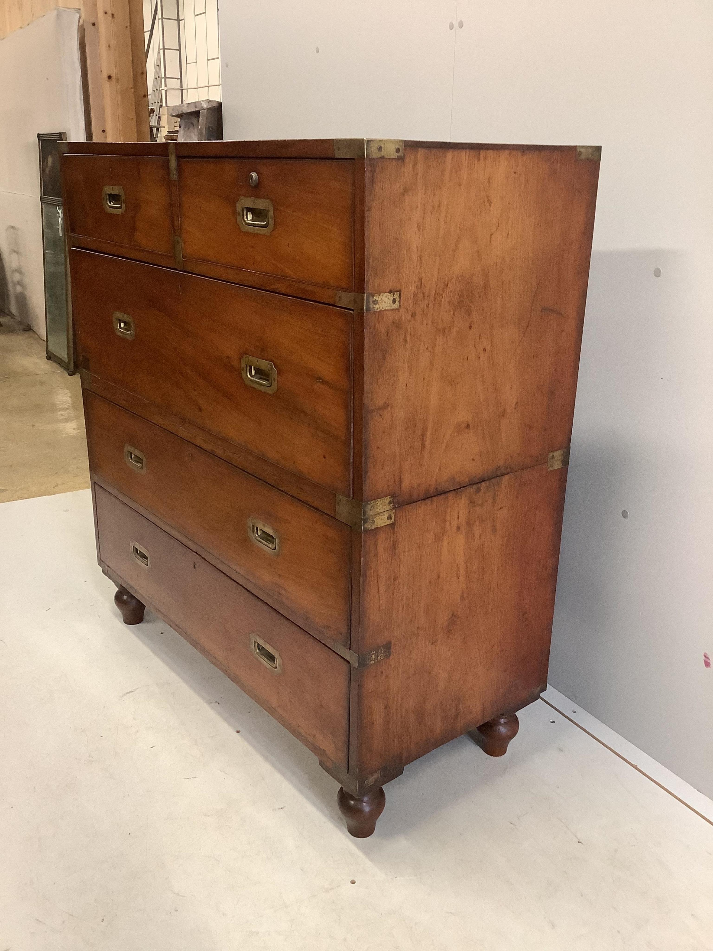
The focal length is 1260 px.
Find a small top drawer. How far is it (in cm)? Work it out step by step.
Location: (271, 216)
Edges: (180, 199), (353, 233)
Size in pixels = √((353 - 180)² + (233 - 199)²) = 176 px
Physical size ≈ 26.6 cm
Distance from the camera = focal length × physical size / size in pixels = 1260 × 26.6 / 176 = 190.4 cm
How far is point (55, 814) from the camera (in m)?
2.166
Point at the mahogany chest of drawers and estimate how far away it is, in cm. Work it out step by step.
Location: (338, 420)
Edges: (276, 144), (371, 829)
Size in pixels = √((371 - 276)² + (829 - 144)²) = 692 px
Physical size ≈ 111.8 cm
Distance from the camera = focal length × physical size / size in pixels = 1260 × 111.8 / 692 = 203.6 cm
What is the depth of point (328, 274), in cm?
183.6
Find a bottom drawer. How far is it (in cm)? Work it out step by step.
Location: (231, 628)
Edges: (94, 491), (347, 730)
Size in pixels = √((347 - 94)² + (730 - 491)²) = 348 px
Physical size ≈ 62.8 cm
Distance from the camera = focal length × physical size / size in pixels = 1260 × 62.8 / 348 = 227.4 cm
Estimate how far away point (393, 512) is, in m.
1.930
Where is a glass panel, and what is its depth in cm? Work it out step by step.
Location: (55, 278)
Edges: (51, 205), (65, 361)
Size in pixels = √((65 - 51)² + (361 - 205)²) = 157 px
Physical size ≈ 61.0 cm
Distance from the camera = focal length × physical size / size in pixels = 1260 × 61.0 / 157 = 489.6 cm
